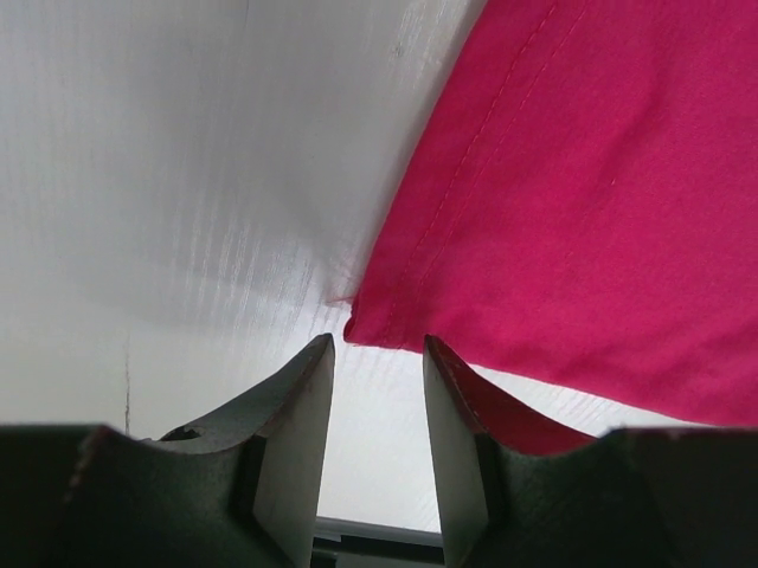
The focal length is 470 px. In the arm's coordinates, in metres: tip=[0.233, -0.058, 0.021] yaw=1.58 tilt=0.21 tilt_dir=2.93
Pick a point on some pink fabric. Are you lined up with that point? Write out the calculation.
Pink fabric: at (570, 236)
Where the gripper would land: (375, 327)
Error right in the picture ≈ 0.057 m
Error up in the picture ≈ 0.034 m
Picture right, in the arm's axes = (cos(yaw), sin(yaw)) = (cos(1.58), sin(1.58)) = (-0.009, 1.000)
Picture up, in the arm's axes = (-sin(yaw), cos(yaw)) = (-1.000, -0.009)
Move = error right × picture right + error up × picture up = 0.057 × (-0.009, 1.000) + 0.034 × (-1.000, -0.009) = (-0.035, 0.057) m
New position = tip + move = (0.233, -0.058) + (-0.035, 0.057) = (0.198, -0.001) m
Length of the move = √((-0.035)² + 0.057²) = 0.067 m
Lined up (within 0.02 m)? 0.067 ≥ 0.02, so no
